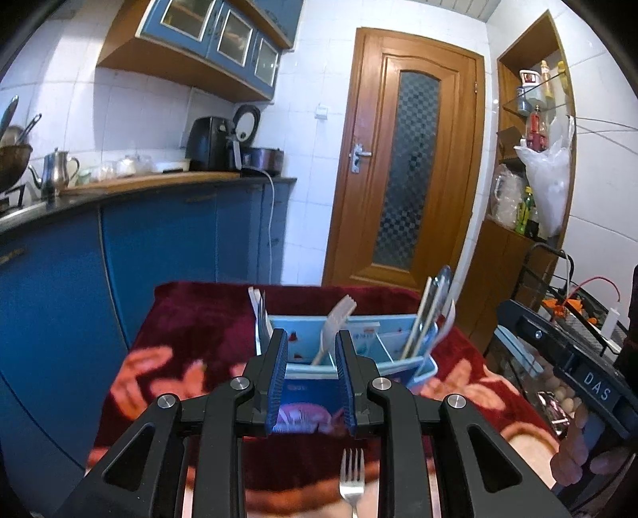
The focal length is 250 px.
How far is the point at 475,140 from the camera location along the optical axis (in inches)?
43.53

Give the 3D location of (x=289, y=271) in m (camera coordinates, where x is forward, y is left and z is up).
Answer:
(1.745, 0.172, 0.003)

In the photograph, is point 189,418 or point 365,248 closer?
point 189,418

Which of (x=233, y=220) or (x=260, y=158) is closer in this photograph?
(x=233, y=220)

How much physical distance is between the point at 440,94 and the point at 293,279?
162.4cm

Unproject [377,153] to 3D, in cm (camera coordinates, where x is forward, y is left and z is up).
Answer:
(130.2, -37.3, 70.1)

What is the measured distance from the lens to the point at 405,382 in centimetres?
19.5

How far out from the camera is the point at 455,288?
1.443m

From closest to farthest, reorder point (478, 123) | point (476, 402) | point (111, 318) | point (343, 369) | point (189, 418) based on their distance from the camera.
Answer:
point (189, 418) → point (343, 369) → point (476, 402) → point (111, 318) → point (478, 123)

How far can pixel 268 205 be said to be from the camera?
1273 millimetres

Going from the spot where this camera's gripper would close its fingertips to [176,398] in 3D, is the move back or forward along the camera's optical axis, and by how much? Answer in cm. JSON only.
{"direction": "back", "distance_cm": 6.5}

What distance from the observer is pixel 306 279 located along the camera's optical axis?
173.5 cm

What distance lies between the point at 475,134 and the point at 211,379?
170.0 centimetres

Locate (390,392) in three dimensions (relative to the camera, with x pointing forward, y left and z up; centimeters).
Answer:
(7.3, -2.6, -4.1)

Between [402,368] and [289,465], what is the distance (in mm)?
141

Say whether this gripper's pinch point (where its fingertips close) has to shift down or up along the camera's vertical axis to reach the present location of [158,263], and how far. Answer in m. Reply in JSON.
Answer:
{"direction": "up", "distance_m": 0.060}

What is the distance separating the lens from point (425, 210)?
1360 mm

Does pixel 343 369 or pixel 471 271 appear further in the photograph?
pixel 471 271

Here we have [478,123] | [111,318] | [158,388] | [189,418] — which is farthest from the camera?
[478,123]

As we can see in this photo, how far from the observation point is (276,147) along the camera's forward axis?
1459mm

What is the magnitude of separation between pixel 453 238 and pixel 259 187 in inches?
46.47

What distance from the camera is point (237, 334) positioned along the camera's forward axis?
0.355m

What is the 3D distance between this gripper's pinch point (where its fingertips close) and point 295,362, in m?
0.138

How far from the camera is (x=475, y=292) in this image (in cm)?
115.1

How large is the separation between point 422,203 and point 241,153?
111.7 cm

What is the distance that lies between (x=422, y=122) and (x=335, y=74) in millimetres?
626

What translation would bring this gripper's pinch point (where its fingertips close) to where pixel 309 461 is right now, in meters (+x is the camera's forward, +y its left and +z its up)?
(0.055, 0.004, -0.148)
